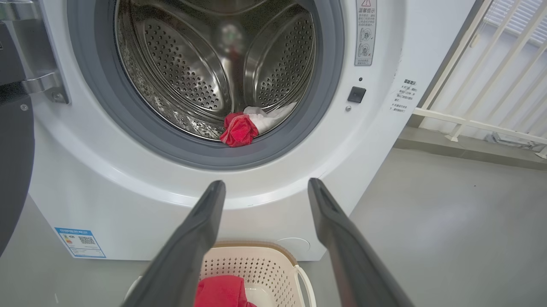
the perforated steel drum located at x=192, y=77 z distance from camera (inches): 23.6
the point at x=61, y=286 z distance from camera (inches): 16.4
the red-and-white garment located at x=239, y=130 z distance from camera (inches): 14.9
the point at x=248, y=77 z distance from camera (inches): 23.7
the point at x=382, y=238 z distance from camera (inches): 28.1
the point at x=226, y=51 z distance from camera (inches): 22.1
